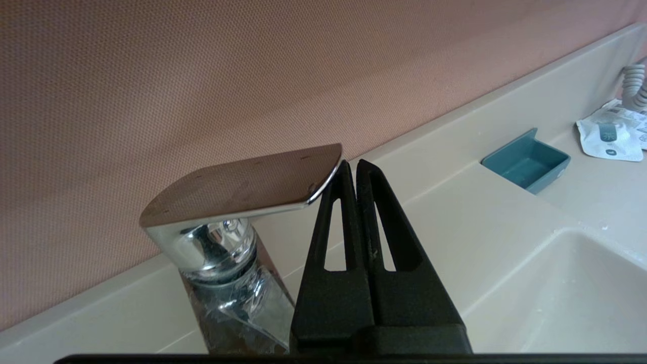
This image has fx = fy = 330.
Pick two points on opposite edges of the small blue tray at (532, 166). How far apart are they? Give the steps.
Actual size ≈ 7.0 cm
Endpoints: (506, 144), (551, 182)
Size in pixels = √((551 − 506)² + (182 − 144)²) = 59 px
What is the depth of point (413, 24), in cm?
27.5
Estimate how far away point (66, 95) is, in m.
0.177
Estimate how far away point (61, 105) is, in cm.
17.8
